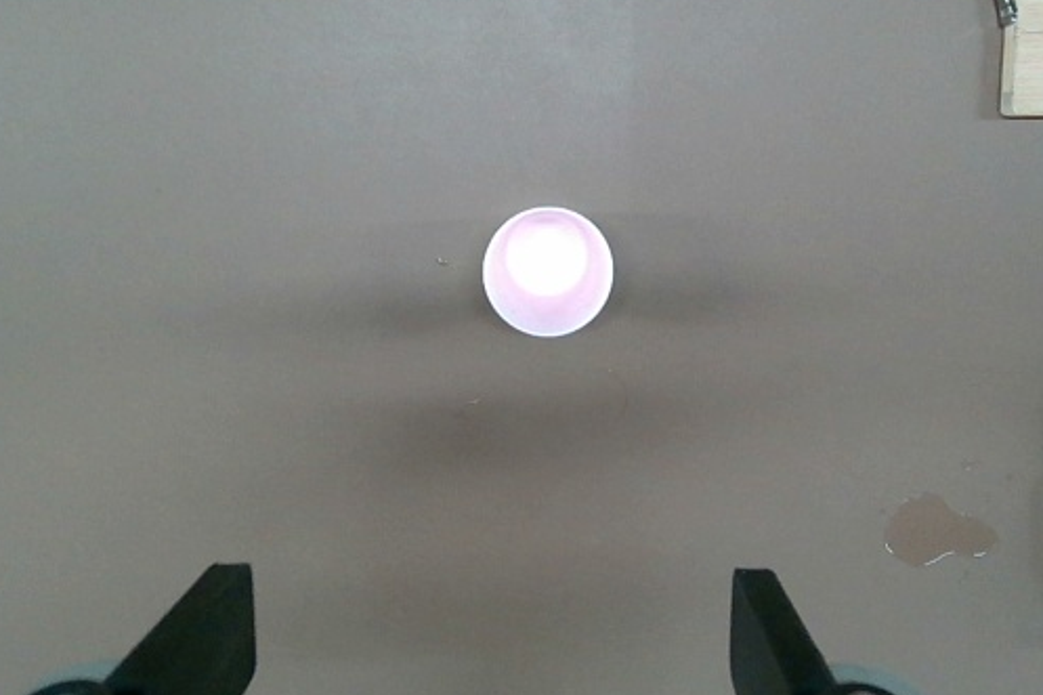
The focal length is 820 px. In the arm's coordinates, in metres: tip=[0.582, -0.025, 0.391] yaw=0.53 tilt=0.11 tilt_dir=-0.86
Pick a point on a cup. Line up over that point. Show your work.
Cup: at (548, 271)
Spot straight below the gripper: (521, 262)
Offset right in the picture ≈ 0.018 m
Offset up in the picture ≈ -0.007 m
Picture right, in the arm's axes = (cos(yaw), sin(yaw)) = (cos(0.53), sin(0.53)) = (0.863, 0.506)
Picture up, in the arm's axes = (-sin(yaw), cos(yaw)) = (-0.506, 0.863)
Move = offset right × picture right + offset up × picture up = 0.018 × (0.863, 0.506) + (-0.007) × (-0.506, 0.863) = (0.019, 0.003) m
New position = tip + move = (0.582, -0.025) + (0.019, 0.003) = (0.601, -0.022) m
Length of the move = √(0.019² + 0.003²) = 0.019 m
Lined up to begin with (within 0.02 m)? 0.019 < 0.02, so yes
